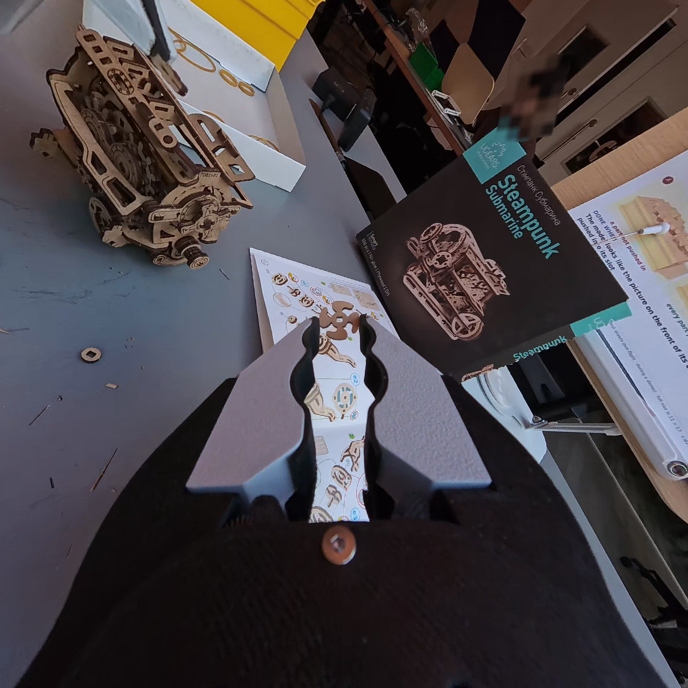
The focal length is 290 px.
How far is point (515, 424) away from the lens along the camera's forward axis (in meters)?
0.40

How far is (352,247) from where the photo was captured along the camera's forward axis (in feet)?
1.13

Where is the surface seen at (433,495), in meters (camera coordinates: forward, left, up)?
(0.063, -0.019, -0.033)

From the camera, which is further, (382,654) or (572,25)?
(572,25)

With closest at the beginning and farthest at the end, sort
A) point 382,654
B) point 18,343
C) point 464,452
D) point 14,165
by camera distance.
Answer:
point 382,654 < point 464,452 < point 18,343 < point 14,165

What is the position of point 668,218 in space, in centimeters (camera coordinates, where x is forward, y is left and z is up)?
(25.1, -28.1, 10.9)

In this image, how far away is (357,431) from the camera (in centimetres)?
22.1

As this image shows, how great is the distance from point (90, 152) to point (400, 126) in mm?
2410

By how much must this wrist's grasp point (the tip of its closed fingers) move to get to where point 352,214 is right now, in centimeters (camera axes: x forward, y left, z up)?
(22.8, -1.2, 15.7)

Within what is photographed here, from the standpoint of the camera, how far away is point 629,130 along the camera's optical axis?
313.3 cm

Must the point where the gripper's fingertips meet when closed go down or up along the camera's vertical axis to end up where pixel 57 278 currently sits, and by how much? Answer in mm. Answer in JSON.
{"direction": "up", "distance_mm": 21}

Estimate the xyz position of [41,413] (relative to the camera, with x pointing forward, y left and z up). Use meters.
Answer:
(0.124, 0.130, -0.030)

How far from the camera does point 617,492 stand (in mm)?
2905

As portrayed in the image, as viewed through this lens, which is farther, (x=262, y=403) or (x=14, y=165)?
(x=14, y=165)

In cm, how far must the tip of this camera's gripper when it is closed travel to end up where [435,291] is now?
16.7

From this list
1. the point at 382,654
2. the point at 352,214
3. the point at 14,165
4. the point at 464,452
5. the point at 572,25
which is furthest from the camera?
the point at 572,25

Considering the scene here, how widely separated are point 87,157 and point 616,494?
424.7cm

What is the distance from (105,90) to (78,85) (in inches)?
0.68

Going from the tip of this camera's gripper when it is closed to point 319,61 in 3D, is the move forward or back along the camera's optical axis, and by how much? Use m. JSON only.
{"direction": "forward", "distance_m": 0.445}

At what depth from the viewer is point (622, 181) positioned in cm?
26.6

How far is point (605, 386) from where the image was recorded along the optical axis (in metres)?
0.26

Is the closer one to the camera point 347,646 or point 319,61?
point 347,646

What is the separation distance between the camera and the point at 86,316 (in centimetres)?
15.0

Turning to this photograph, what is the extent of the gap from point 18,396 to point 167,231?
100 millimetres

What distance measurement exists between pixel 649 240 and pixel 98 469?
42.5 centimetres

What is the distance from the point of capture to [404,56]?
1.69m

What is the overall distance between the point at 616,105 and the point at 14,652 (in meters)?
5.15
